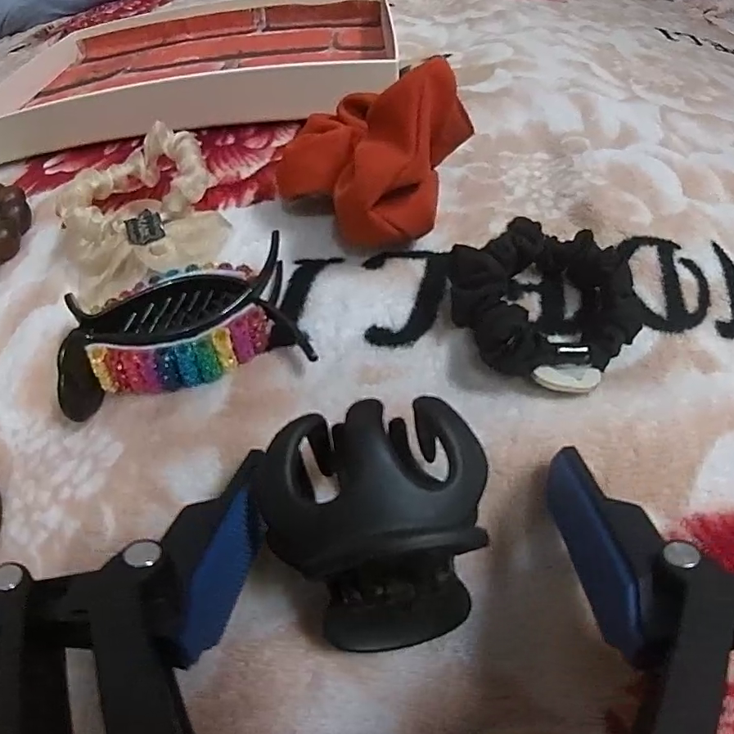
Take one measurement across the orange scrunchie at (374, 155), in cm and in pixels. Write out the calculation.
Actual size ~ 6.3 cm
Edges: (319, 195), (472, 126)
Size in pixels = sqrt((472 - 319)**2 + (195 - 126)**2) = 168 px
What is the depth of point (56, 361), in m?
0.15
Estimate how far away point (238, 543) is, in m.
0.09
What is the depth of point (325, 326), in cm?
16.3
